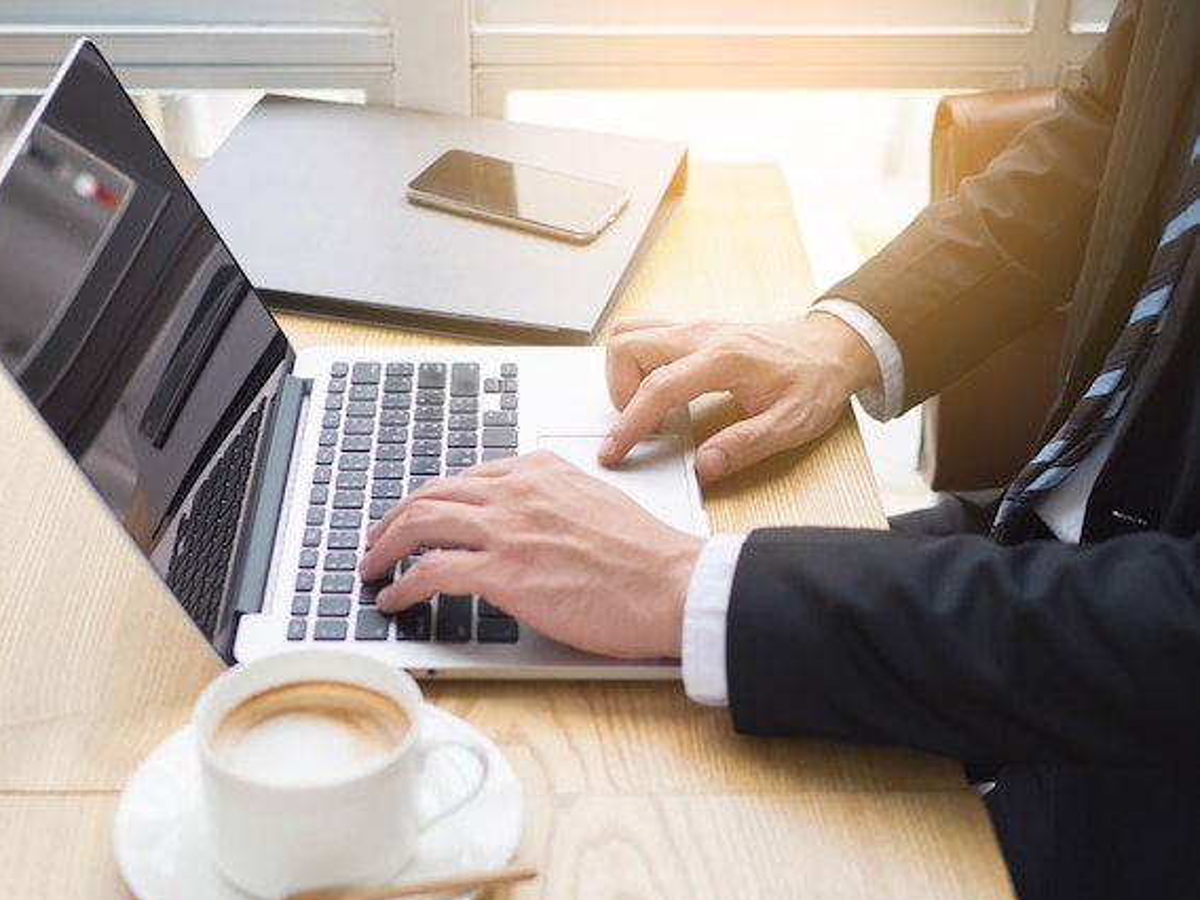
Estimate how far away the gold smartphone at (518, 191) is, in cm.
131.4
